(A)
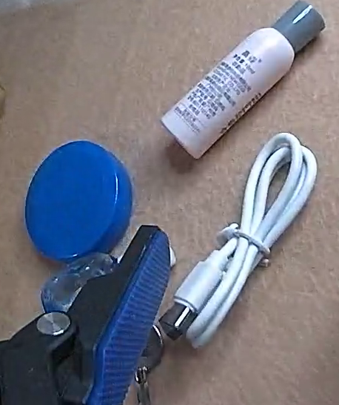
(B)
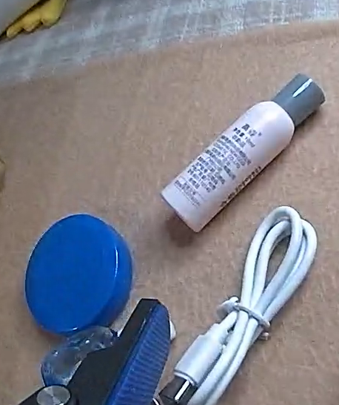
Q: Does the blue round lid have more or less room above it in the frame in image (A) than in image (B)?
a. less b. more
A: a
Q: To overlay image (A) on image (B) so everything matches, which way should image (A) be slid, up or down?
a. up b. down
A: b
